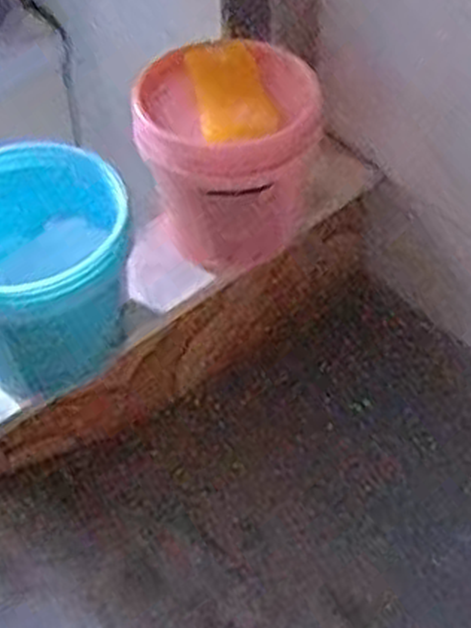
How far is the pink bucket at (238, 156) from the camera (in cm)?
64.9
